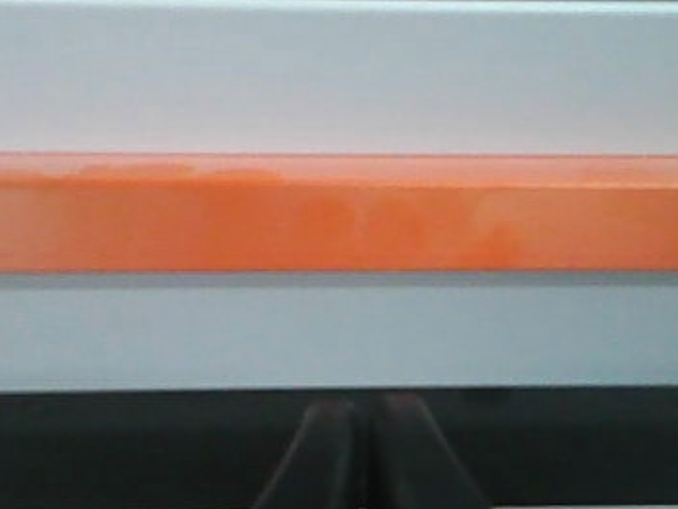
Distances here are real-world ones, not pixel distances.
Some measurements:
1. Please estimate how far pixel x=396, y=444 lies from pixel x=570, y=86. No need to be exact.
roughly 15 centimeters
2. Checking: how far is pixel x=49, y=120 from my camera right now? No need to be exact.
roughly 23 centimeters
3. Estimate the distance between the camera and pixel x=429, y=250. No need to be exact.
roughly 22 centimeters
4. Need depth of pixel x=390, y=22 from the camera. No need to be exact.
roughly 22 centimeters
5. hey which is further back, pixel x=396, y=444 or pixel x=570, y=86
pixel x=570, y=86
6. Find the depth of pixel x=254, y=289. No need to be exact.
roughly 24 centimeters
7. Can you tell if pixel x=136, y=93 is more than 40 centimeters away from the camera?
no
